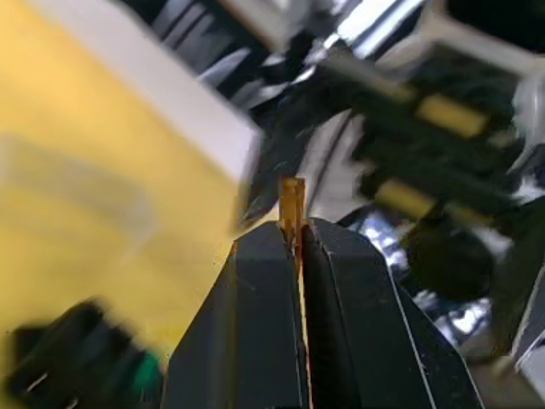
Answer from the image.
How far into the scene is the spot at pixel x=288, y=209, counting from the camera? I need it in cm. Just the number.
=> 10.1
In terms of distance from the camera, does the spot at pixel x=323, y=260 exceed the spot at pixel x=306, y=85?
=> No
Quick one: depth of the spot at pixel x=431, y=202? I need it in cm. Just the number.
=> 20.5
How far off is the spot at pixel x=458, y=35 from whoever took this picture? I need it in cm. Just the number.
=> 18.2
is the spot at pixel x=435, y=96 further away than 10 cm from cam
=> Yes
